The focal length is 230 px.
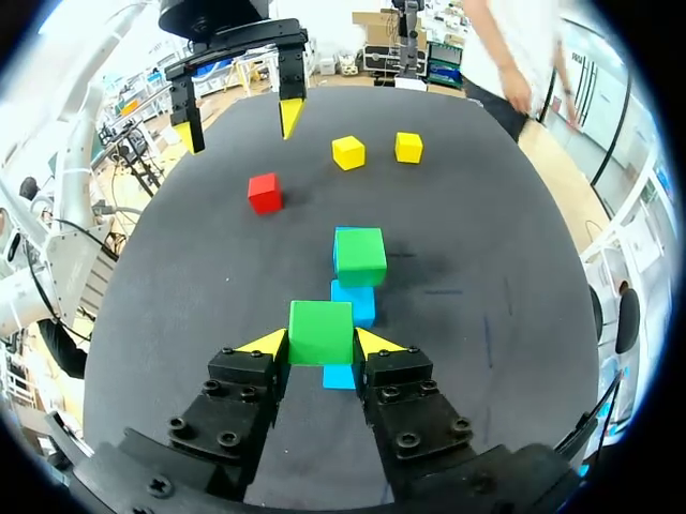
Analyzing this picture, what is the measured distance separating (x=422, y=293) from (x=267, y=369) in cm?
15.1

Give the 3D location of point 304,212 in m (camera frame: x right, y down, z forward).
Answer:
(-0.026, -0.040, 0.237)

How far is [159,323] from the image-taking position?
0.585 ft

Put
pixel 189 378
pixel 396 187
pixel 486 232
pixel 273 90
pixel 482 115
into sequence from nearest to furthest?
1. pixel 189 378
2. pixel 486 232
3. pixel 396 187
4. pixel 482 115
5. pixel 273 90

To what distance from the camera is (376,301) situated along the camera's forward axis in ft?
0.588

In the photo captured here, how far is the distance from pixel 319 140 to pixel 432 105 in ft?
0.950

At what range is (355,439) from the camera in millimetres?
120

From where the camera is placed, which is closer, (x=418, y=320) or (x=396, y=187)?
(x=418, y=320)

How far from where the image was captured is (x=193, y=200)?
0.271m

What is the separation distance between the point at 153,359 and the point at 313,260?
0.197 m

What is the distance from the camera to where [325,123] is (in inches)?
13.58

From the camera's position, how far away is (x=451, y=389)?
0.430 ft

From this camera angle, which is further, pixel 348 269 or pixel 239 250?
pixel 239 250

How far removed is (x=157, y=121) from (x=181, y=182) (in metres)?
4.474

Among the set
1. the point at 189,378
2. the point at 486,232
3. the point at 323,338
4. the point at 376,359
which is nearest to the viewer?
the point at 376,359

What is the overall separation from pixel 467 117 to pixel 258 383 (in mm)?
543

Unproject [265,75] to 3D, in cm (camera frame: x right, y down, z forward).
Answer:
(-102.8, -282.0, 274.1)

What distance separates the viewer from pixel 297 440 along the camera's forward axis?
122mm

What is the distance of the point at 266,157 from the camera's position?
30.3 centimetres

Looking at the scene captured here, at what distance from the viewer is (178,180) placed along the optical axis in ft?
1.009

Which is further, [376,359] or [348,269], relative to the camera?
[348,269]

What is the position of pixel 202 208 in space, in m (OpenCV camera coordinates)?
(-0.166, -0.055, 0.260)
